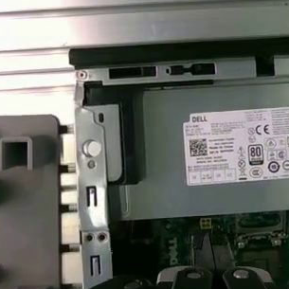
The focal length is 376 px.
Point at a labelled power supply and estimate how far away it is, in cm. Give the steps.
Pixel: (236, 155)
Endpoints: (203, 75), (211, 214)
Size in the image = √((211 − 203)² + (214 − 75)²) = 139 px
Actual size ≈ 8.3 cm
Distance from the camera = focal length × actual size ÷ size in the image = 376 × 8.3 ÷ 139 = 22.5 cm
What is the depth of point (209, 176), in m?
0.223
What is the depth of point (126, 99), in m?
0.214
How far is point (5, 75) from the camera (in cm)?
38.0
